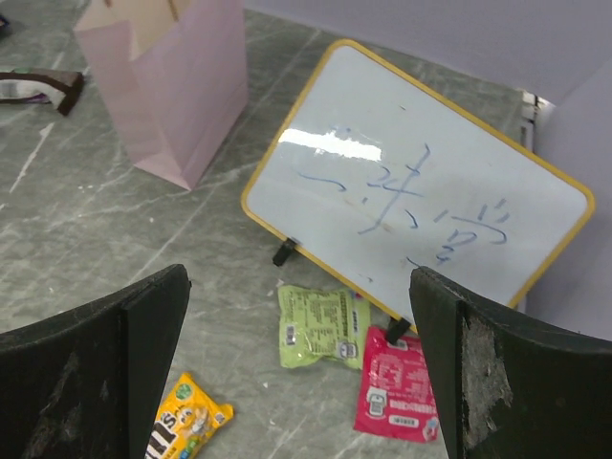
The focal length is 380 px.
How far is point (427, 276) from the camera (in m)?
0.136
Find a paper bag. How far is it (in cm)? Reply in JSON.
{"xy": [166, 59], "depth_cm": 29.1}
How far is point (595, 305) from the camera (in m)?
0.395
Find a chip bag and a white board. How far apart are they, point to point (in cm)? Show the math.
Chip bag: pixel (323, 324), depth ≈ 39.7 cm
White board: pixel (387, 182), depth ≈ 38.5 cm
Gap in the image plane ≈ 16.2 cm
Depth gap = 39.7 - 38.5 = 1.2 cm
Total distance = √(gap in the image plane² + depth gap²) = √(16.2² + 1.2²) = 16.2 cm
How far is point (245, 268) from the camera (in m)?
0.426
